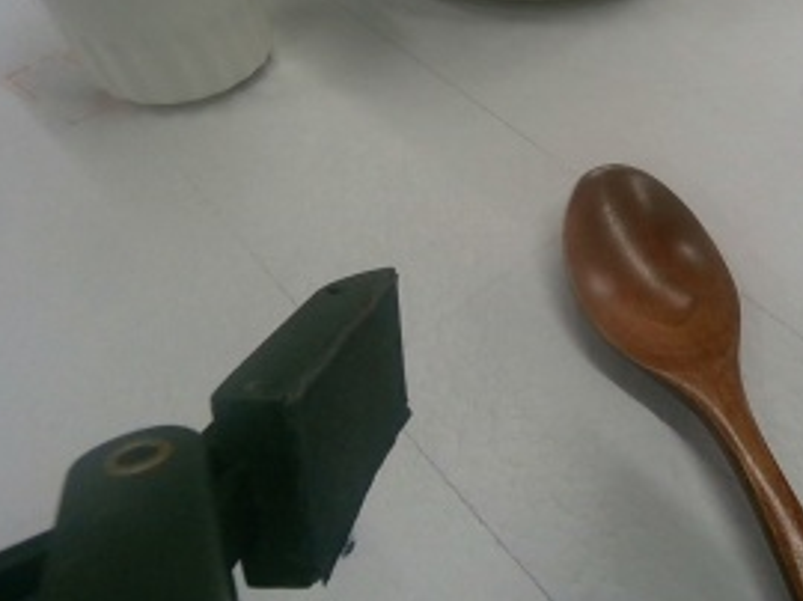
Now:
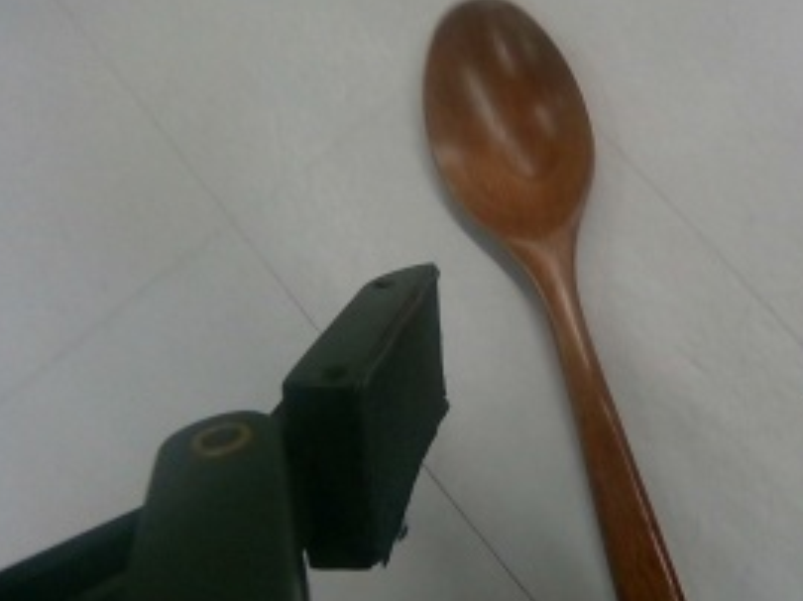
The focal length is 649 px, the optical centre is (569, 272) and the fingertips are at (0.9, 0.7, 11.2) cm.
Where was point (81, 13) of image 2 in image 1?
[216, 200]
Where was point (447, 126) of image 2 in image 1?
[591, 266]
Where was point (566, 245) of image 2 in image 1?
[731, 374]
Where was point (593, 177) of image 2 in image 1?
[740, 313]
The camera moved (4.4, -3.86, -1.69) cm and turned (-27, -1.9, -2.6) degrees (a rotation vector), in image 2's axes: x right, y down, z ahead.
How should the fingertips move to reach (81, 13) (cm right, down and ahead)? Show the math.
Same point in image 1: (216, 200)
Lens distortion: small
Corrected for the turn = (216, 200) rotated by (27, 1.9, 2.6) degrees = (191, -170)
Disparity in y = -170 - 13 = -183 px
Pixels from centre = -170 - 272 = -442 px
Depth = (focal length · move down - pixels from centre · move ahead) / disparity = (649 · (-3.86) - (-442) · (-1.69)) / (-183) = (-2505.14 - 746.98) / (-183) = -3252.12 / (-183) = 17.8 cm
Right of the camera ≈ -13.5 cm
Down from the camera ≈ -7.2 cm
From the fingertips = (right, down, depth) - fingertips = (-13.5, -7.2, 17.8) - (0.9, 0.7, 11.2) = (-14.4, -7.9, 6.6) cm
Between the fingers? no
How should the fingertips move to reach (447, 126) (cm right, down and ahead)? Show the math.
Same point in image 1: (591, 266)
Lens distortion: small
Corrected for the turn = (591, 266) rotated by (27, 1.9, 2.6) degrees = (625, -65)
Disparity in y = -65 - 126 = -191 px
Pixels from centre = -65 - 272 = -337 px
Depth = (focal length · move down - pixels from centre · move ahead) / disparity = (649 · (-3.86) - (-337) · (-1.69)) / (-191) = (-2505.14 - 569.53) / (-191) = -3074.67 / (-191) = 16.1 cm
Right of the camera = (x - centre x) · depth / focal length = (447 - 569) · 16.1 / 649 = -3.0 cm
Down from the camera = (y - centre y) · depth / focal length = (126 - 272) · 16.1 / 649 = -3.6 cm
From the fingertips = (right, down, depth) - fingertips = (-3.0, -3.6, 16.1) - (0.9, 0.7, 11.2) = (-3.9, -4.3, 4.9) cm
Between the fingers? no
